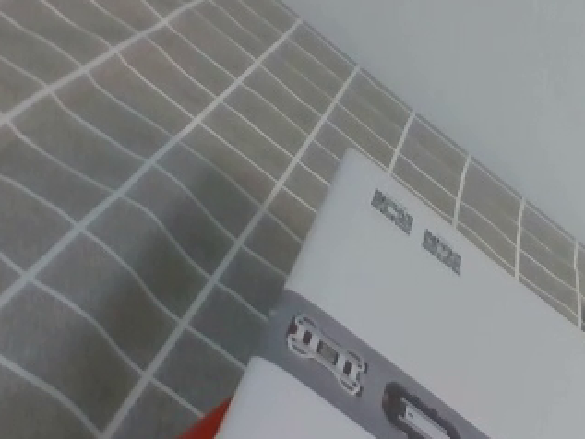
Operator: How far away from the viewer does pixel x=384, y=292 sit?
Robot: Maybe 0.372 meters.
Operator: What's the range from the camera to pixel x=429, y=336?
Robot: It's about 0.368 meters away.
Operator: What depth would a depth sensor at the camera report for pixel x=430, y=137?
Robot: Close to 0.750 meters.
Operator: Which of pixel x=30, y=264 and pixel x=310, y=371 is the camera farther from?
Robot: Probably pixel x=30, y=264.
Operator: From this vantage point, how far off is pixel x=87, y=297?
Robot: Roughly 0.364 meters from the viewpoint.
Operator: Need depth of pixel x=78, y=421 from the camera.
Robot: Looks like 0.317 meters.
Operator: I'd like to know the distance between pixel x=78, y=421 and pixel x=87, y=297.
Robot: Around 0.057 meters.
